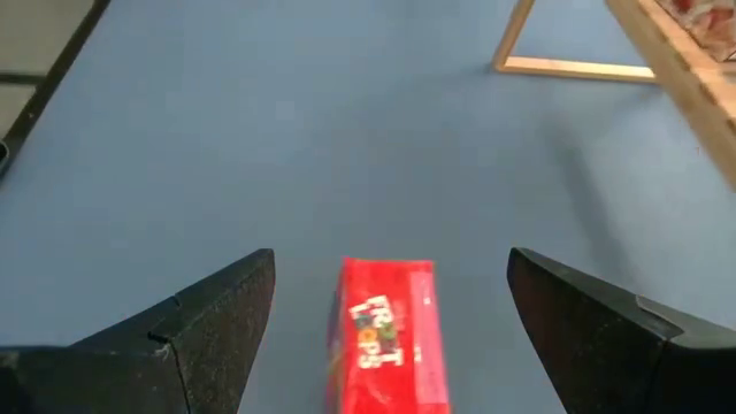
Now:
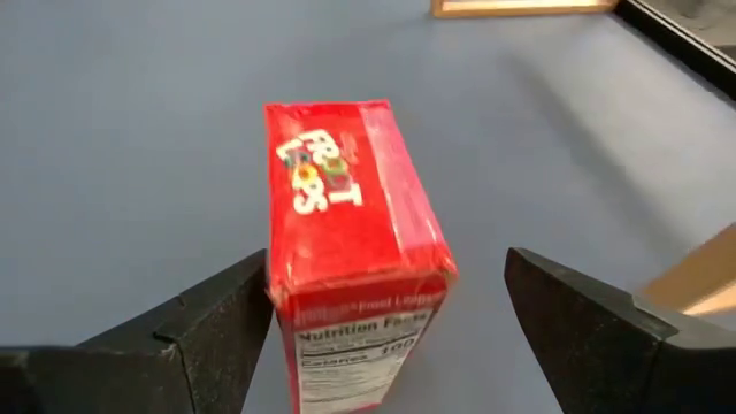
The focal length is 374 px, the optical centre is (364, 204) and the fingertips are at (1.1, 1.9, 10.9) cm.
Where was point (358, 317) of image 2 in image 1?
out of view
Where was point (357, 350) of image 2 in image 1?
out of view
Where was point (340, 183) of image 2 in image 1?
[390, 346]
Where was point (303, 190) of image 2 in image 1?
[365, 350]
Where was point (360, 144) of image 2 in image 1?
[406, 310]
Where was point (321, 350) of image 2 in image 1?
out of view
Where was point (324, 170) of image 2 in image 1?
[381, 334]
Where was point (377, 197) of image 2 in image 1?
[411, 360]
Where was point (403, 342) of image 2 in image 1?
out of view
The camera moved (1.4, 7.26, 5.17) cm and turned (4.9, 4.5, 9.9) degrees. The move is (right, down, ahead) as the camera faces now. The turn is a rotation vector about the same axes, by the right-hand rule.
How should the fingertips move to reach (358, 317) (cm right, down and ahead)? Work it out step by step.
Match in image 1: out of view, so can't triangulate
Depth by eye ≈ 9.1 cm
Right of the camera = (x - centre x) * depth / focal length = (358 - 364) * 9.1 / 374 = -0.1 cm
Down from the camera = (y - centre y) * depth / focal length = (317 - 204) * 9.1 / 374 = 2.7 cm
Offset = (right, down, depth) - fingertips = (-0.1, 2.7, 9.1) - (1.1, 1.9, 10.9) = (-1.2, 0.8, -1.8) cm
Would closing now pinch that exact spot? yes
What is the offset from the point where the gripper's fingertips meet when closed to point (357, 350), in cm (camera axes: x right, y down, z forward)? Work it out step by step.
Match in image 1: out of view, so can't triangulate
Depth by eye ≈ 10.7 cm
Right of the camera = (x - centre x) * depth / focal length = (357 - 364) * 10.7 / 374 = -0.2 cm
Down from the camera = (y - centre y) * depth / focal length = (350 - 204) * 10.7 / 374 = 4.2 cm
Offset = (right, down, depth) - fingertips = (-0.2, 4.2, 10.7) - (1.1, 1.9, 10.9) = (-1.3, 2.3, -0.2) cm
Would closing now pinch that exact spot? no
